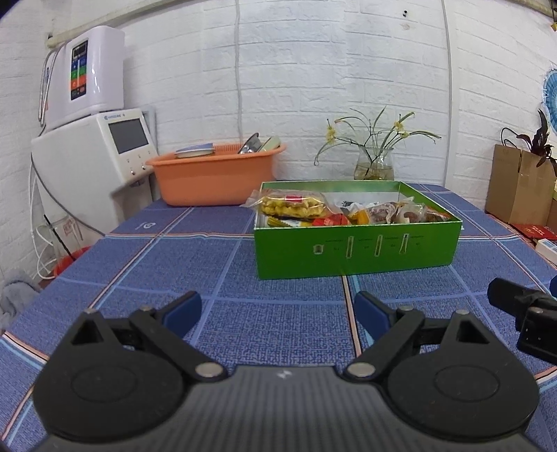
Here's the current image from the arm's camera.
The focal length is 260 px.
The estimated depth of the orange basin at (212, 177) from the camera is 21.0 inches.
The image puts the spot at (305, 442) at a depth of 1.5 inches.
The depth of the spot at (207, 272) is 13.3 inches.
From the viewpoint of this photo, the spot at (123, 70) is 25.6 inches away.
